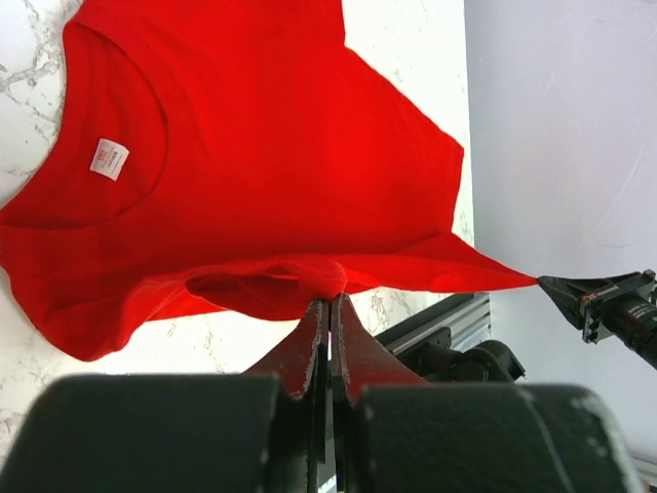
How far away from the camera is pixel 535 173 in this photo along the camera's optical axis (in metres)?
0.79

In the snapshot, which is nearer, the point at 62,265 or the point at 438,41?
the point at 62,265

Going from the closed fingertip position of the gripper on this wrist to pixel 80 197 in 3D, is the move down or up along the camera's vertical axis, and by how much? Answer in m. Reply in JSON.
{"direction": "up", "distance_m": 0.055}

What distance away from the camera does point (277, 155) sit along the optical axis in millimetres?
430

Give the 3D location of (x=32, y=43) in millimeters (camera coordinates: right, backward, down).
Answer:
(-206, -271, -139)

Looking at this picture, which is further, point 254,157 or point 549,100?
point 549,100

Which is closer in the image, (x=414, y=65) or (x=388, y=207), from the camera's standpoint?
(x=388, y=207)

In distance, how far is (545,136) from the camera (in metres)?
0.77

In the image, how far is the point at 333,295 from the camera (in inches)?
5.44

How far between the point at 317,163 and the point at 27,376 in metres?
0.34

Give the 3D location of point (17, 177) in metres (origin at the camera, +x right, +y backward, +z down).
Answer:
(-0.212, -0.267, -0.048)

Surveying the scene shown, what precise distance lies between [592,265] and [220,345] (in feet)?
2.29

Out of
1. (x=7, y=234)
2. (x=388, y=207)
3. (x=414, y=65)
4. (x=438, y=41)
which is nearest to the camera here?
(x=7, y=234)

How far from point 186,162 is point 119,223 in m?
0.08

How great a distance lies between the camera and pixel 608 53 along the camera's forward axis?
687 millimetres

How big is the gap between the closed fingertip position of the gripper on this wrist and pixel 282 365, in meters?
0.07

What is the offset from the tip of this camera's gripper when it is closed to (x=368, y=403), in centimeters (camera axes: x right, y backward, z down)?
(0.5, 11.3, -0.5)

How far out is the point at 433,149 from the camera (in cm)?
68.3

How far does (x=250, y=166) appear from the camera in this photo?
0.40 metres

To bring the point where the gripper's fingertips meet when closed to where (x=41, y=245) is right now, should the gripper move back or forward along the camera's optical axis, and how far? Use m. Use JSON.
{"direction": "forward", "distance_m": 0.122}

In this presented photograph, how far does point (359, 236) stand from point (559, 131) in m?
0.49

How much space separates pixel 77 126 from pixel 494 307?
83.9 centimetres

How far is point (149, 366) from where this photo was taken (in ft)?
1.10

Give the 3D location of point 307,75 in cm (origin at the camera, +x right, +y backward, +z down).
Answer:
(-3.1, -45.9, -19.8)

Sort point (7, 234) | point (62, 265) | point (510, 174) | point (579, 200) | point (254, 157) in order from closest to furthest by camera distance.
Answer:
point (7, 234)
point (62, 265)
point (254, 157)
point (579, 200)
point (510, 174)

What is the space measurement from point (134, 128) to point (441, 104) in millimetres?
544

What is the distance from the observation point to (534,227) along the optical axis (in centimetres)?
80.5
